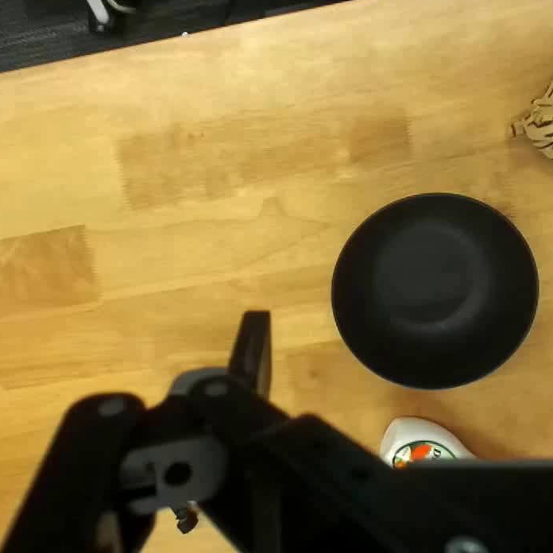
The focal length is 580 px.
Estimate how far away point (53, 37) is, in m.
1.346
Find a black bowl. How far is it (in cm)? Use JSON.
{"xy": [435, 281], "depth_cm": 54.9}
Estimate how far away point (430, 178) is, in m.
0.532
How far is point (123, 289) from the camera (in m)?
0.577
